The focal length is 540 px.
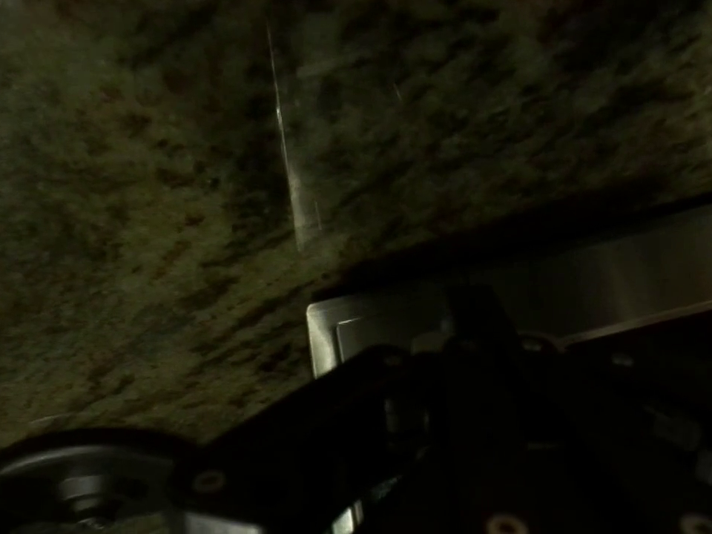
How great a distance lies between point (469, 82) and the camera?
0.750ft

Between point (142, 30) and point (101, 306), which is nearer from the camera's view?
point (142, 30)

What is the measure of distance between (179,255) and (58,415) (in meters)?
0.181

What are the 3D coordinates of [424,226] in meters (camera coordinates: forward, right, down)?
(0.294, 0.037, -0.022)

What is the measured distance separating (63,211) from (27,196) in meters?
0.014

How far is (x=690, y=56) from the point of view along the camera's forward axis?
23.9cm

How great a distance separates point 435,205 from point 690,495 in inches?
8.59

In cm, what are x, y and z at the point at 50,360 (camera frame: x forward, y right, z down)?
(32.2, -17.8, 5.4)

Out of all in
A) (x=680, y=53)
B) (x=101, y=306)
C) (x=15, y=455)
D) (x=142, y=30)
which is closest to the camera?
(x=142, y=30)

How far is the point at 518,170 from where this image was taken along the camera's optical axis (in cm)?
27.4

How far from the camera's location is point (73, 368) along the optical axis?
332 millimetres

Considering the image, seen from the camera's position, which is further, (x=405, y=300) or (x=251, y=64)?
(x=405, y=300)

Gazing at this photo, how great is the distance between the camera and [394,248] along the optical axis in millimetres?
302

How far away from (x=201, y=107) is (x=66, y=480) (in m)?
0.331

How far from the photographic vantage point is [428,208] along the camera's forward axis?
283 millimetres

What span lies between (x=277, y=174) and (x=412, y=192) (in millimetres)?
69

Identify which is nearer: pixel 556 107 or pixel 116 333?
pixel 556 107

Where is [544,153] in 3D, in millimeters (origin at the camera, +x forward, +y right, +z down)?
(267, 93, -56)

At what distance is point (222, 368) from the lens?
36.3 centimetres

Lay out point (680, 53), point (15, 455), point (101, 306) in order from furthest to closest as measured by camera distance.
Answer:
point (15, 455), point (101, 306), point (680, 53)

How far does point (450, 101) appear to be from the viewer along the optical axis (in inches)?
9.21

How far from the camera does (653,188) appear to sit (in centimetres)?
30.3

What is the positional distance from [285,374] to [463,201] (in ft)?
0.604
